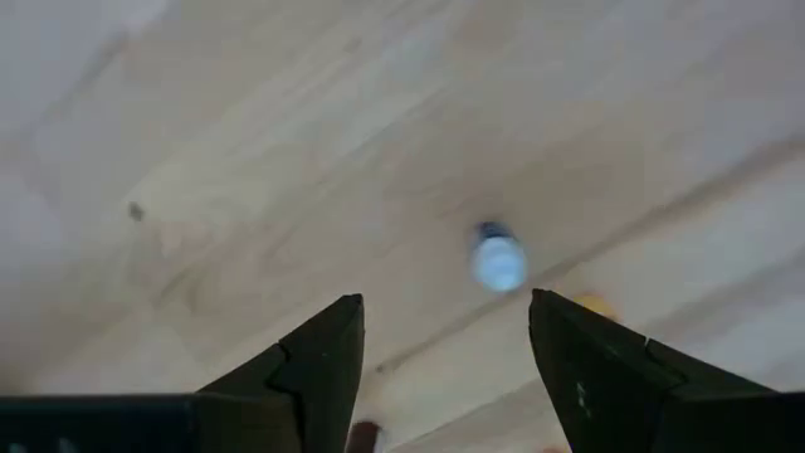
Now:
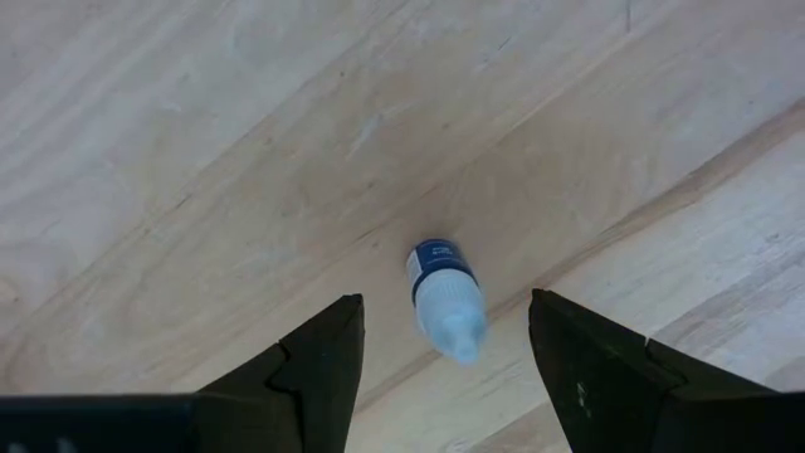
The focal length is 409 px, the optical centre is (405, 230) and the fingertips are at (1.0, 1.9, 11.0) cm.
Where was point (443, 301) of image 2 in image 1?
[491, 270]
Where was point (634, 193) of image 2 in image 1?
[650, 200]
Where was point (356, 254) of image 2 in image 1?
[435, 228]
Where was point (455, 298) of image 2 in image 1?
[502, 268]
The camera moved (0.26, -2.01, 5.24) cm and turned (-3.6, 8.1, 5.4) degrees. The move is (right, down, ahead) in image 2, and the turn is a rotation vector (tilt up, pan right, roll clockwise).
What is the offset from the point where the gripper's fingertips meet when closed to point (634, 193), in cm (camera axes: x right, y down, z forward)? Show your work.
In image 1: (650, 200)
Lens distortion: small
With the camera's turn undone = (650, 200) rotated by (3.6, -8.1, -5.4) degrees = (574, 158)
Disparity in x = 574 - 634 = -60 px
Pixels from centre = 574 - 405 = 169 px
Depth = (focal length * move right - pixels from centre * move ahead) / disparity = (409 * 0.26 - 169 * 5.24) / (-60) = (106.34 - 885.56) / (-60) = -779.22 / (-60) = 13.0 cm
Right of the camera = (x - centre x) * depth / focal length = (634 - 405) * 13.0 / 409 = 7.3 cm
Down from the camera = (y - centre y) * depth / focal length = (193 - 230) * 13.0 / 409 = -1.2 cm
Offset = (right, down, depth) - fingertips = (7.3, -1.2, 13.0) - (1.0, 1.9, 11.0) = (6.3, -3.1, 2.0) cm
Between the fingers? no
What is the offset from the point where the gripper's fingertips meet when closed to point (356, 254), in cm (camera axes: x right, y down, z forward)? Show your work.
In image 1: (435, 228)
Lens distortion: small
With the camera's turn undone = (435, 228) rotated by (3.6, -8.1, -5.4) degrees = (376, 202)
Disparity in y = 202 - 254 = -52 px
Pixels from centre = 202 - 230 = -28 px
Depth = (focal length * move down - pixels from centre * move ahead) / disparity = (409 * (-2.01) - (-28) * 5.24) / (-52) = (-822.09 - (-146.72)) / (-52) = -675.37 / (-52) = 13.0 cm
Right of the camera = (x - centre x) * depth / focal length = (356 - 405) * 13.0 / 409 = -1.6 cm
Down from the camera = (y - centre y) * depth / focal length = (254 - 230) * 13.0 / 409 = 0.8 cm
Offset = (right, down, depth) - fingertips = (-1.6, 0.8, 13.0) - (1.0, 1.9, 11.0) = (-2.6, -1.1, 2.0) cm
Between the fingers? no
